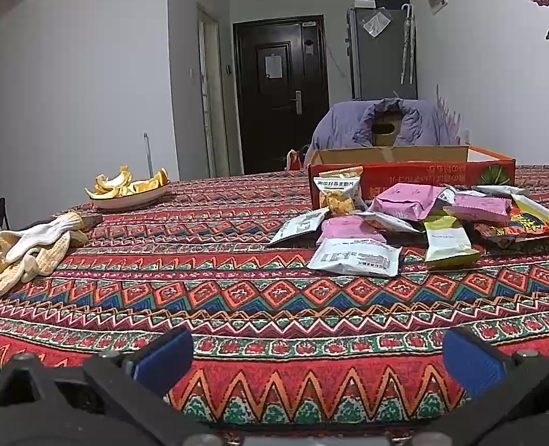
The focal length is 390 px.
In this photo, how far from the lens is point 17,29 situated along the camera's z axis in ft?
9.258

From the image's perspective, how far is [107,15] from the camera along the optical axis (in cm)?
274.5

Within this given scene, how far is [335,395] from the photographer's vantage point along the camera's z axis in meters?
0.211

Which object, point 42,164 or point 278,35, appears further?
point 278,35

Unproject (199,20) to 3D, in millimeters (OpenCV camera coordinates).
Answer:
(-817, -2077, 3604)

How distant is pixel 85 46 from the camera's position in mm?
2835

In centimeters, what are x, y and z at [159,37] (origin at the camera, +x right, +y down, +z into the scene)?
(-94.3, -146.5, 277.6)

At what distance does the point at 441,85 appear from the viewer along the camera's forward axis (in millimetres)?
2402

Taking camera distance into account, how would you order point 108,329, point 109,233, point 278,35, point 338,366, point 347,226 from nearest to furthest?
point 338,366, point 108,329, point 347,226, point 109,233, point 278,35

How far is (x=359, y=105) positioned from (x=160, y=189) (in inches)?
40.66

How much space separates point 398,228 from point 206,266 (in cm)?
21.3

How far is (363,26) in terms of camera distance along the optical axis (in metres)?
2.996

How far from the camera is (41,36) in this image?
283.2 cm

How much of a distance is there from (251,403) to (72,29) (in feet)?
11.874

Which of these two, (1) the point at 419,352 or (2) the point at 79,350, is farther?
(2) the point at 79,350

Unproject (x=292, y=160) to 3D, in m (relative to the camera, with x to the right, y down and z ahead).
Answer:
(0.094, -0.329, 2.051)

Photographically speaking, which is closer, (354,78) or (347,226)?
(347,226)

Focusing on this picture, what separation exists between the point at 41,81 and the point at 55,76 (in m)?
0.177

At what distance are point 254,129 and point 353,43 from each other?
2290mm

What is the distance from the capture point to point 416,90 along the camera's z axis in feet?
10.159

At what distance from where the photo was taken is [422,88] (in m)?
2.939

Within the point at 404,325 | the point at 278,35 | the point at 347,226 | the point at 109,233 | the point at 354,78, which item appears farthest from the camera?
the point at 278,35

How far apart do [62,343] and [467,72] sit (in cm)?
227.0
